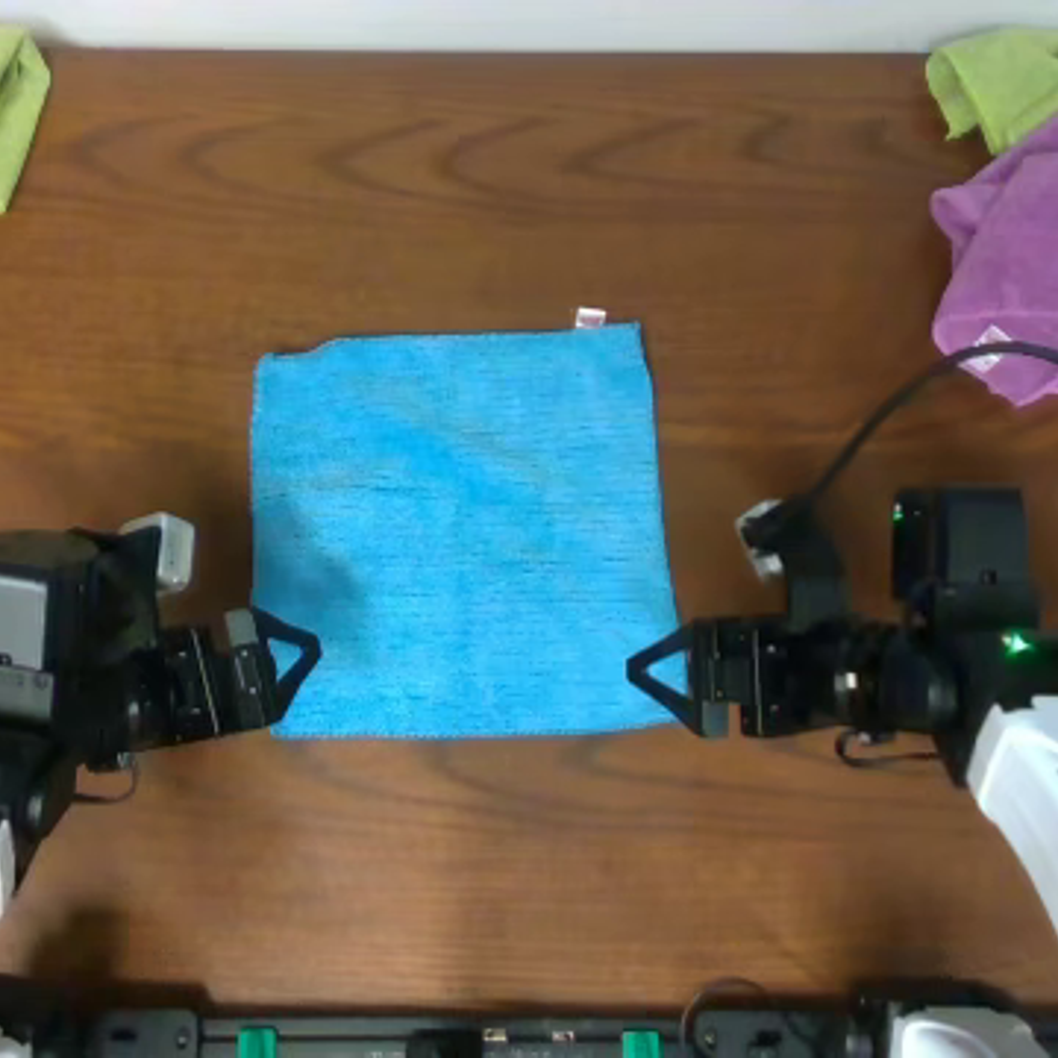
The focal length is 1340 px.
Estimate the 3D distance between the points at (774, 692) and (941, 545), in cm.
12.0
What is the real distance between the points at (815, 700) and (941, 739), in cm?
10.6
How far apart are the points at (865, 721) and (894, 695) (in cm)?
2.8
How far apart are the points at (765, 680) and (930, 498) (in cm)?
12.8
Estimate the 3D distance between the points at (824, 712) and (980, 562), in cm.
12.1
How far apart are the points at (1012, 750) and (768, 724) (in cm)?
17.3
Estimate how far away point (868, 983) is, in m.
0.709
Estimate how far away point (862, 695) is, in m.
0.695
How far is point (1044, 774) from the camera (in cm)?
53.7
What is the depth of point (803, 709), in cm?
72.7
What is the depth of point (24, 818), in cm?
59.6
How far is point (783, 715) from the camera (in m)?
0.726
